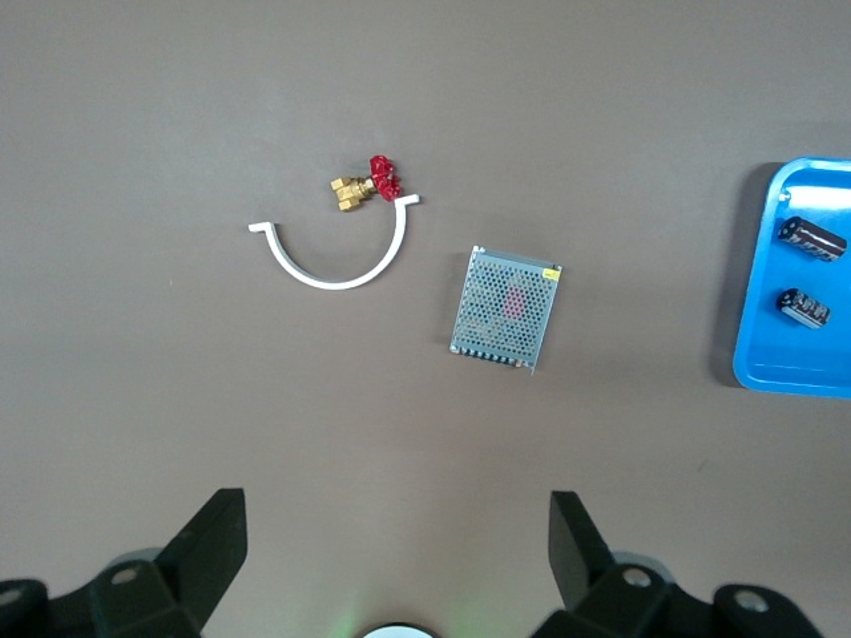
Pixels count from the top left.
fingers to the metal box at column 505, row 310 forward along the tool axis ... 43.3 cm
